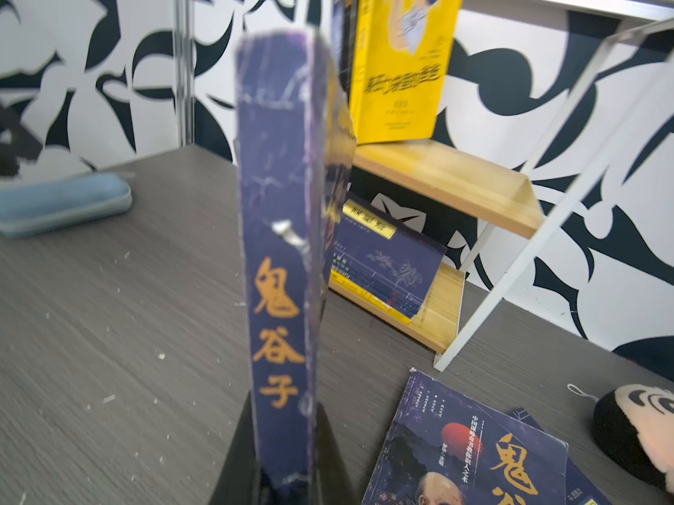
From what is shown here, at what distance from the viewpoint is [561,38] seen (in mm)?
452

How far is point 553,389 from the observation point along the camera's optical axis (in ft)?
1.476

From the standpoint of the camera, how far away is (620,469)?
0.385 m

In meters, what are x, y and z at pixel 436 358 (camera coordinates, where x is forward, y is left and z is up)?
(0.415, -0.133, -0.138)

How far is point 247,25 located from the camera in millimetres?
581

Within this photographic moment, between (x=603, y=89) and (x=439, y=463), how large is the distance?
52.0 cm

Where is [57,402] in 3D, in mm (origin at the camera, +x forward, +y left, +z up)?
(227, 260, -132)

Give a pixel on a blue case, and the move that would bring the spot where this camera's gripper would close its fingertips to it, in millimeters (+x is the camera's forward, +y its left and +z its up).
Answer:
[59, 203], offset (268, 392, 119)

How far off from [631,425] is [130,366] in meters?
0.549

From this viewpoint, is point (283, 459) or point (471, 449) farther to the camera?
point (471, 449)

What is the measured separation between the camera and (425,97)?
15.20 inches

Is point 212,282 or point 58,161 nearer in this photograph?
point 212,282

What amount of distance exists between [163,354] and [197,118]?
2.112 ft

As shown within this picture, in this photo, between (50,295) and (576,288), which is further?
(576,288)

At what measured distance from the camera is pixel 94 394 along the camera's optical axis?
243 mm

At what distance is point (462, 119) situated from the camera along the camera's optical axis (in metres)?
0.533

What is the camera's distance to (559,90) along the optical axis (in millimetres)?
478

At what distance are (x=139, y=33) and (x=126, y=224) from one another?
1.349 feet

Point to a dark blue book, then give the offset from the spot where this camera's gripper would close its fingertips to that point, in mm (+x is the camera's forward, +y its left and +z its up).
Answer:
(278, 219), offset (-48, -5, 56)
